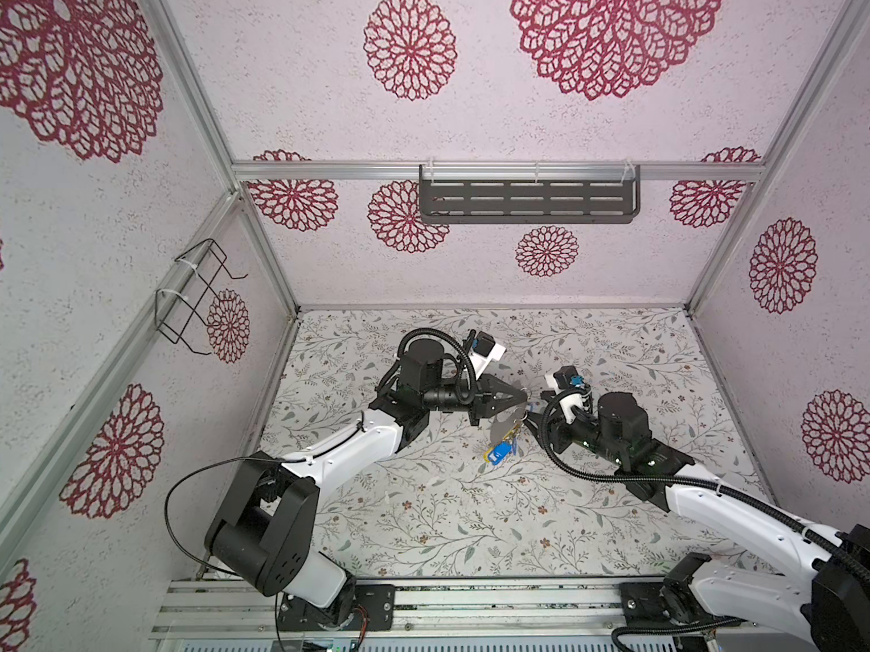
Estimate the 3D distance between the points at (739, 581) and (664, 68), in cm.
88.4
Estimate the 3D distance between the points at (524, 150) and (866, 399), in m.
0.803
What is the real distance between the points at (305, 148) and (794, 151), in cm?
104.4
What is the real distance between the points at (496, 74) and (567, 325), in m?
0.645
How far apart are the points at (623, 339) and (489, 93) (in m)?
0.697
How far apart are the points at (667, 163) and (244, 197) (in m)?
0.967
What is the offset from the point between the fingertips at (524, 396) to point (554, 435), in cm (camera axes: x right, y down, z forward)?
4.5, 5.9, -4.9
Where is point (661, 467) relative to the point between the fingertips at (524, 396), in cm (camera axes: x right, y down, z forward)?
17.7, 8.4, -15.2
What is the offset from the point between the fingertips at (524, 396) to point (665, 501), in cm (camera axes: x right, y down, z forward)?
17.7, 12.6, -16.5
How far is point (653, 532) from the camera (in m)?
0.844
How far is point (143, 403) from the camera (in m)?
0.721
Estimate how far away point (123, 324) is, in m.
0.678
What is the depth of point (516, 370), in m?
1.107
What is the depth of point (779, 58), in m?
0.801
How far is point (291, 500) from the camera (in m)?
0.439
